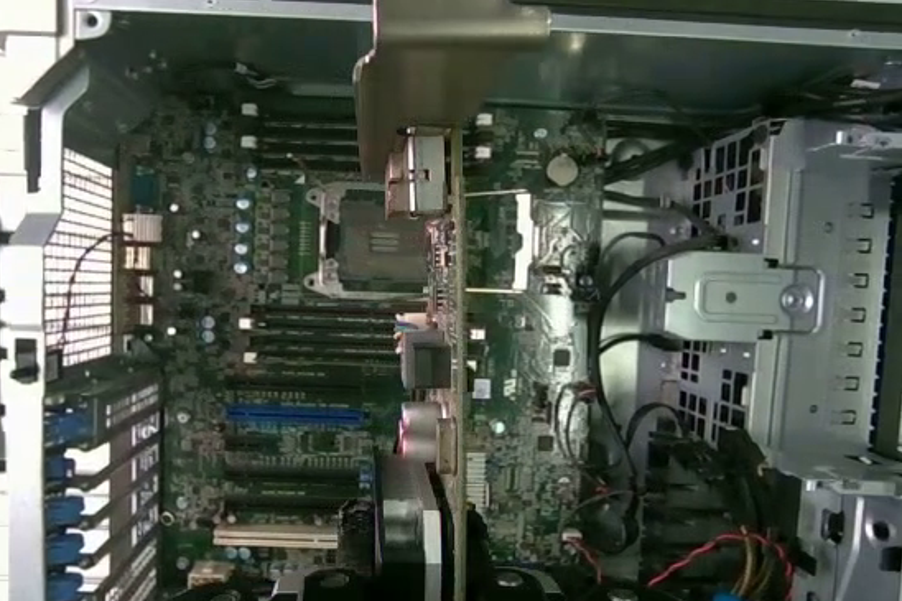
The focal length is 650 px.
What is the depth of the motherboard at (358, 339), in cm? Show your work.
Actual span ≈ 29.1 cm
Edges: (137, 339), (581, 339)
Span in the image = 581 − 137 = 444 px
Depth = focal length × actual span / span in the image = 650 × 29.1 / 444 = 42.6 cm
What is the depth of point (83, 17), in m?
0.27
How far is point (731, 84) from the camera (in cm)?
35.0
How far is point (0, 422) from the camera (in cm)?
45.0
